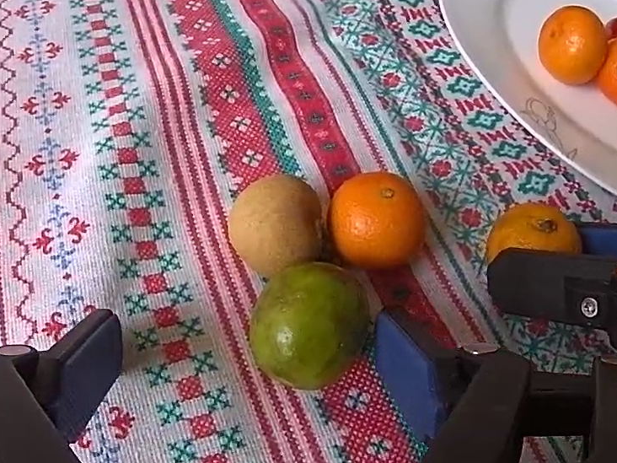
Query: Tallying items from right to left across the image, does the brown fruit located at (276, 223) get tallied before the tangerine located at (376, 219)?
A: yes
B: no
Result: B
Query: Sweeping across the image from its left edge, which of the tangerine located at (376, 219) or the brown fruit located at (276, 223) would the gripper draw level with first?
A: the tangerine
B: the brown fruit
Result: B
